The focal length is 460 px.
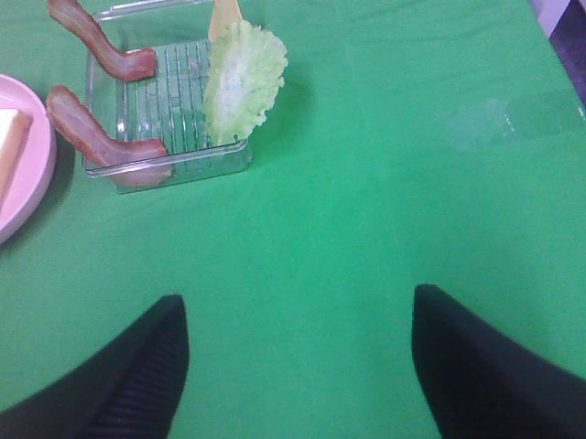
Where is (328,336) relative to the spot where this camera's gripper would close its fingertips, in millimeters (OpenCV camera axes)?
(26, 67, 217)

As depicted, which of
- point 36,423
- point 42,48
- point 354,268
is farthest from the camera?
point 42,48

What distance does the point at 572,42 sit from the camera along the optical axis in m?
0.521

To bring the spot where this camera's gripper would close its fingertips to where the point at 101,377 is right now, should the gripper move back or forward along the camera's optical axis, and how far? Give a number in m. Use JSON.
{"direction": "back", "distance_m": 0.042}

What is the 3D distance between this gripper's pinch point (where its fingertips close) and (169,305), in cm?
3.3

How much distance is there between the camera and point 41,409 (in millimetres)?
69

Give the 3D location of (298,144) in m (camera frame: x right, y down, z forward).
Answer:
(0.006, -0.053, 0.415)

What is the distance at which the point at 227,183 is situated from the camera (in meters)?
0.400

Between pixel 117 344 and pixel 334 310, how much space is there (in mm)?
269

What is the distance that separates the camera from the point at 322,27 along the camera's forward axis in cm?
47.9

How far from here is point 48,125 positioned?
401 mm

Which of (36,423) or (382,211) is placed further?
(382,211)

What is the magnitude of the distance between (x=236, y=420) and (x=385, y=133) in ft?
0.865

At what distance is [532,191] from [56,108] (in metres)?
0.378

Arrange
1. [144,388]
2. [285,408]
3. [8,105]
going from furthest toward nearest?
[8,105]
[285,408]
[144,388]

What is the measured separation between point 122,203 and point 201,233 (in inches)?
3.06

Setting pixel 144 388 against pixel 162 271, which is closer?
pixel 144 388

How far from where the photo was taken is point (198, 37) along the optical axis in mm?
482

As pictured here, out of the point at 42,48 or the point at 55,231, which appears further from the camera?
the point at 42,48

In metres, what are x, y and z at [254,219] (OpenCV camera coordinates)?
(-0.032, 0.014, 0.383)

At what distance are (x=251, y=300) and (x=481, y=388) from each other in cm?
28.0

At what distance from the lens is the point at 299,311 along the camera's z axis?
347 millimetres

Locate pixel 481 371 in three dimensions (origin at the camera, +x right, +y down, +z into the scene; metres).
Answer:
(0.034, 0.031, 0.083)

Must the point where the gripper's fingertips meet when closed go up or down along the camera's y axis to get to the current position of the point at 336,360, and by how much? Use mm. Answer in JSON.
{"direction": "down", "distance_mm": 83}

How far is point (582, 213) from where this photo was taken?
14.54 inches

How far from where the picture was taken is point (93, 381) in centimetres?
7.7

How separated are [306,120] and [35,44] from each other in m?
0.307
